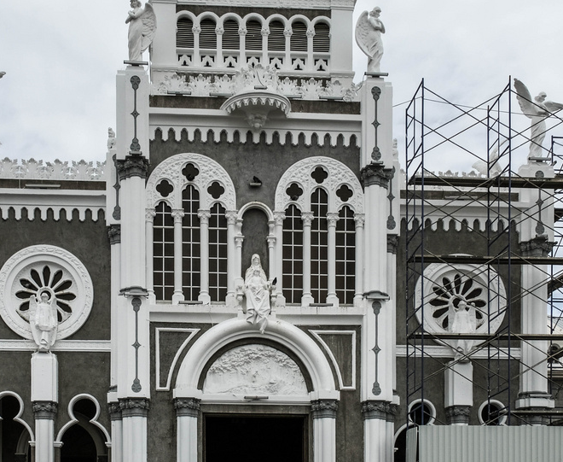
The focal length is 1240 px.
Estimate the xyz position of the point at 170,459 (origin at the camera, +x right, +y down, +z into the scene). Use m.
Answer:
(-3.10, 6.31, 34.70)

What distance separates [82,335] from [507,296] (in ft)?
40.1

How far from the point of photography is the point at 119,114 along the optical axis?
35.5 metres

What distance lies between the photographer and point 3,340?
117ft

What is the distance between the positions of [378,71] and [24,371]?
1354 centimetres

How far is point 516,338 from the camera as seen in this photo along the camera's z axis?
35472 mm

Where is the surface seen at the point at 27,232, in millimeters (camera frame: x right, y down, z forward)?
(-7436, 53, 36093)

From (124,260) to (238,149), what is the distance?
4.68m

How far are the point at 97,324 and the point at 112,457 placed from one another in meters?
3.80

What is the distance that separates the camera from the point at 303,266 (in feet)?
118

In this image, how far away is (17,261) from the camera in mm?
35881

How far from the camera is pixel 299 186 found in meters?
36.1

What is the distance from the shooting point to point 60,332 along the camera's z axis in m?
35.7

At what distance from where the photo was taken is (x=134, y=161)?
3516 centimetres

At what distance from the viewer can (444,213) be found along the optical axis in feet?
124

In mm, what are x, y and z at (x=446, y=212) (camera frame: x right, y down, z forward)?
(4996, -578, 37741)

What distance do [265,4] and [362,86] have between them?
414cm

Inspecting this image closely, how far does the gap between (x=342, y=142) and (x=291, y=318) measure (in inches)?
213
